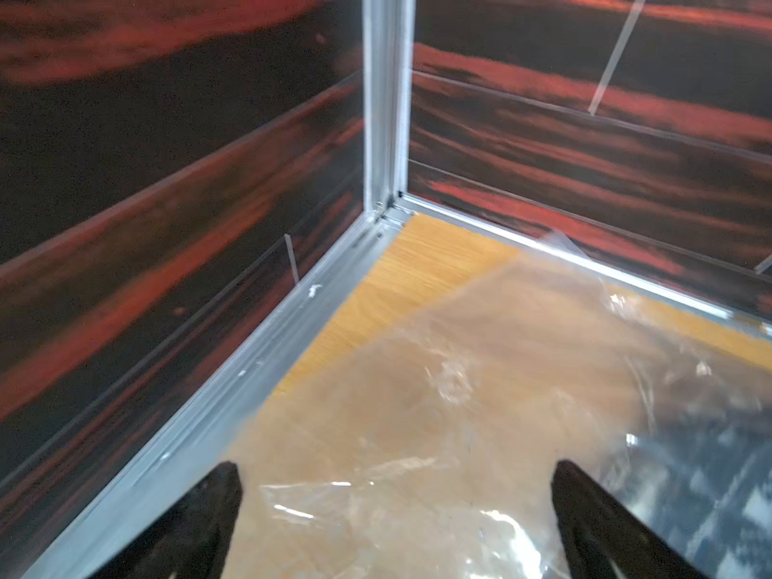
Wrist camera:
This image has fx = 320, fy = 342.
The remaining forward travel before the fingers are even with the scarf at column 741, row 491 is 0.097m.
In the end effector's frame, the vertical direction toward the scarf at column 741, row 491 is down.
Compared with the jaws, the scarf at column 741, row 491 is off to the right.
